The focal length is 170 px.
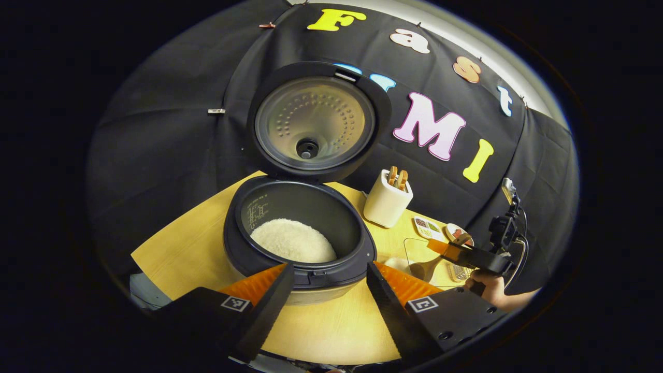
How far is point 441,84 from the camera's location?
53.7 cm

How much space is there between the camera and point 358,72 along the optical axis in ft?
1.94

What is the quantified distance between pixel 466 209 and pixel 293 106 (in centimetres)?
115.2

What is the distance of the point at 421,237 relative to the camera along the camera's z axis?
1.867 ft

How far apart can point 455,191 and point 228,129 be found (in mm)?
1334

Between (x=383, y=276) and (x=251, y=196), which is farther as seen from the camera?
(x=251, y=196)

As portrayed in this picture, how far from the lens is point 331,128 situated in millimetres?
273

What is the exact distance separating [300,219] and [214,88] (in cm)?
83.0

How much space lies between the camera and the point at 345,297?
271 millimetres

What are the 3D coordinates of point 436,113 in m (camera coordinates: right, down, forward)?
(0.526, -0.434, 0.621)

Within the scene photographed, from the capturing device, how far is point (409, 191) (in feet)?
1.75

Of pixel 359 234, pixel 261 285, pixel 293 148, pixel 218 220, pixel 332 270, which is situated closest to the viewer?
pixel 261 285

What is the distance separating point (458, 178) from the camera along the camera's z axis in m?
0.74

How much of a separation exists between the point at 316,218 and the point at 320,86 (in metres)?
0.29

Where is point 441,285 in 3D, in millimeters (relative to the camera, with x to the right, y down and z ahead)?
(335, 329, 335)

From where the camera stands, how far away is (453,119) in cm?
61.2

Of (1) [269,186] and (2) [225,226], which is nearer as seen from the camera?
(2) [225,226]

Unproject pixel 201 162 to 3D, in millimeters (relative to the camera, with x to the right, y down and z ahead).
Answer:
(-681, -162, 659)

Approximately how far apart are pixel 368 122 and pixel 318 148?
106mm

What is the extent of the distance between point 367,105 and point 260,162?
8.68 inches

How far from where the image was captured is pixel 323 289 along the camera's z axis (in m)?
0.15

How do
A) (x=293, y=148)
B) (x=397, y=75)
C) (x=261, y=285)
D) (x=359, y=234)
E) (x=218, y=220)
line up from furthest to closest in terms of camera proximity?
(x=397, y=75) > (x=218, y=220) > (x=293, y=148) > (x=359, y=234) > (x=261, y=285)

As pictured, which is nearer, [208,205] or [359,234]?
[359,234]
